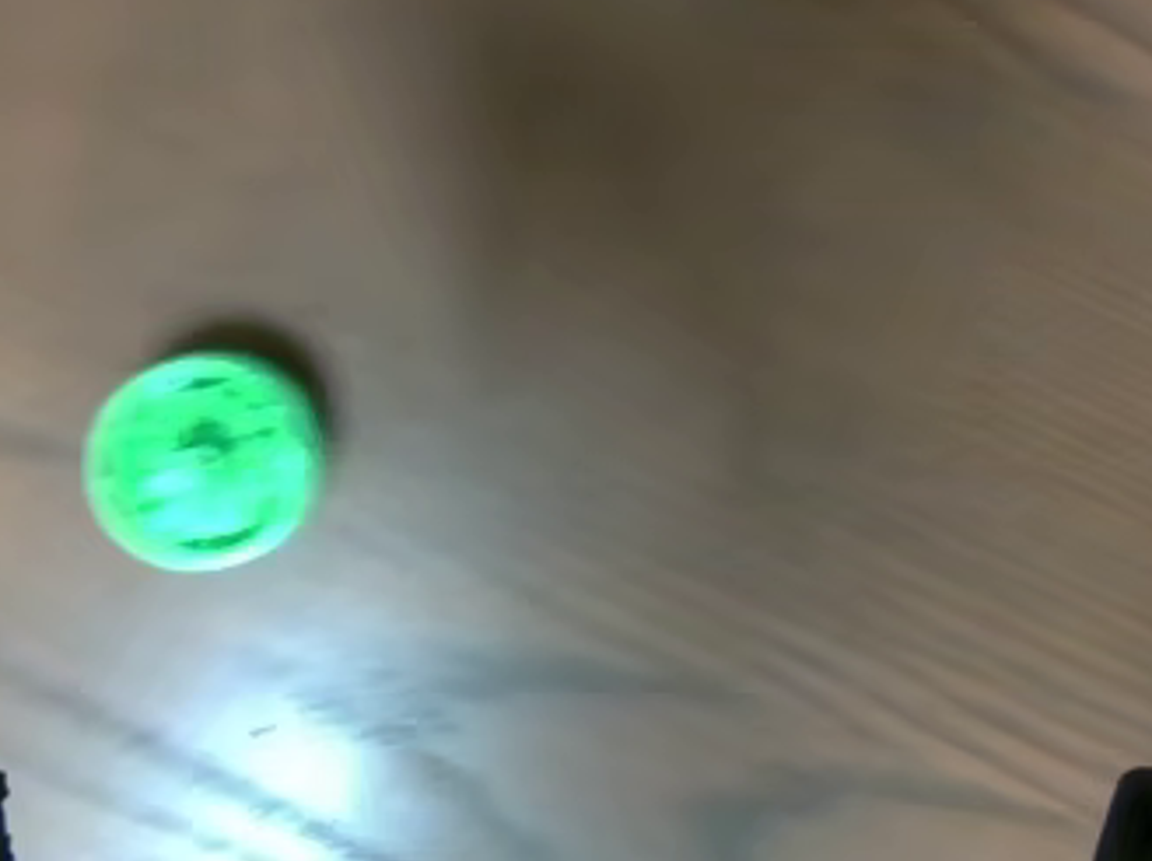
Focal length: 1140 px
gripper opening for the small green disc at (204, 456): 5.5 cm
